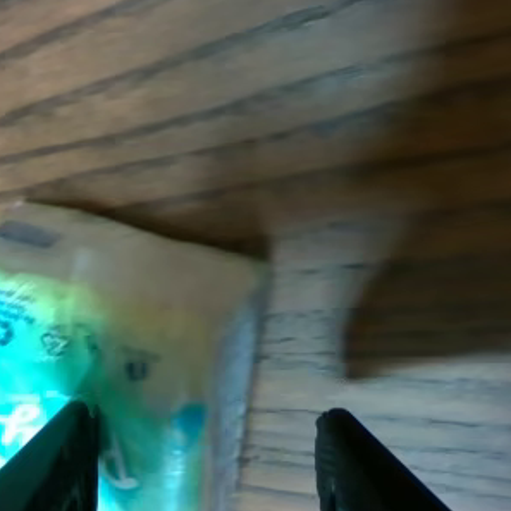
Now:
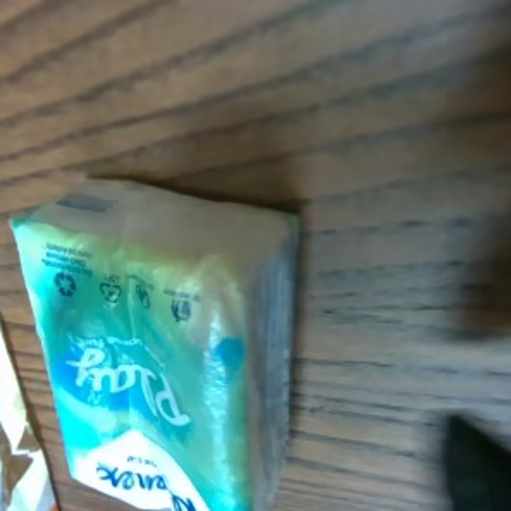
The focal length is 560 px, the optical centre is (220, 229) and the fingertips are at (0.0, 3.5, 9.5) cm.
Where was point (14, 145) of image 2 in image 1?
out of view
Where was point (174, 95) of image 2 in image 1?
[99, 123]
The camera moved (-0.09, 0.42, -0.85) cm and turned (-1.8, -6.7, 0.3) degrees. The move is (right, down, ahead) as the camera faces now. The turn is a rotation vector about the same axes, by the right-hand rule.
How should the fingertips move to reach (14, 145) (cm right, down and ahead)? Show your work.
Same point in image 1: out of view, so can't triangulate
Depth by eye ≈ 13.3 cm
Right of the camera = (x − centre x) × depth ÷ focal length = (14 − 220) × 13.3 ÷ 560 = -4.9 cm
Down from the camera = (y − centre y) × depth ÷ focal length = (145 − 229) × 13.3 ÷ 560 = -2.0 cm
From the fingertips = (right, down, depth) − fingertips = (-4.9, -2.0, 13.3) − (0.0, 3.5, 9.5) = (-4.9, -5.5, 3.8) cm
Would the fingertips close on that exact spot? no
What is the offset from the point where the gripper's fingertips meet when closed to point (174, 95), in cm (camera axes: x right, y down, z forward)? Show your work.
Same point in image 1: (99, 123)
Lens distortion: small
Corrected for the turn = (99, 123) rotated by (1.8, 6.7, -0.3) degrees = (165, 107)
Shift in y = 107 − 95 = 12 px
Pixels from centre = 107 − 229 = -122 px
Depth = (focal length × move down − pixels from centre × move ahead) ÷ shift = (560 × 0.42 − (-122) × (-0.85)) ÷ 12 = (235.2 − 103.7) ÷ 12 = 131.5 ÷ 12 = 11.0 cm
Right of the camera = (x − centre x) × depth ÷ focal length = (174 − 220) × 11.0 ÷ 560 = -0.9 cm
Down from the camera = (y − centre y) × depth ÷ focal length = (95 − 229) × 11.0 ÷ 560 = -2.6 cm
From the fingertips = (right, down, depth) − fingertips = (-0.9, -2.6, 11.0) − (0.0, 3.5, 9.5) = (-0.9, -6.1, 1.5) cm
Would the fingertips close on that exact spot? no
